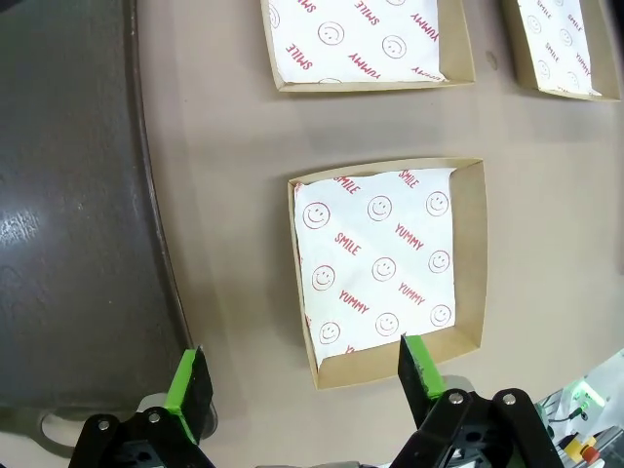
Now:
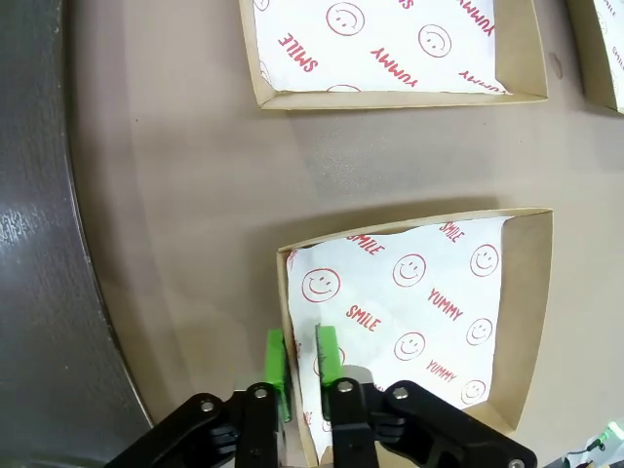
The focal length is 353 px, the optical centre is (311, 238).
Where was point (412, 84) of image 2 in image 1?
[377, 77]
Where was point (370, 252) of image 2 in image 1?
[350, 191]
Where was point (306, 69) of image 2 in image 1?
[304, 68]
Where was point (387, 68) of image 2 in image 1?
[360, 67]
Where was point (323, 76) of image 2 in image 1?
[315, 73]
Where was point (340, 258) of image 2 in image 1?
[329, 195]
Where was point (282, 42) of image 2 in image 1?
[288, 49]
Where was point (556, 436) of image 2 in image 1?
[525, 374]
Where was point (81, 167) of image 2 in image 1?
[140, 133]
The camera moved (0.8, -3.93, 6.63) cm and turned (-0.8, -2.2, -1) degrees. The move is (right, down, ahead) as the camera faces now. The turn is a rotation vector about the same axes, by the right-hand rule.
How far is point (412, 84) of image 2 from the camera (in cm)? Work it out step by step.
In image 1: (377, 77)
Lens distortion: too large to triangulate
Estimated depth ~ 15.0 cm
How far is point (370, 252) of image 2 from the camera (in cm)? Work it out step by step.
In image 1: (350, 191)
Lens distortion: small
Without the rotation = (350, 191) rotated by (0.8, 2.2, 1) degrees = (365, 187)
Disparity in y = 187 - 252 = -65 px
Pixels from centre = 187 - 238 = -51 px
Depth = (focal length * move down - pixels from centre * move ahead) / disparity = (353 * (-3.93) - (-51) * 6.63) / (-65) = (-1387.29 - (-338.13)) / (-65) = -1049.16 / (-65) = 16.1 cm
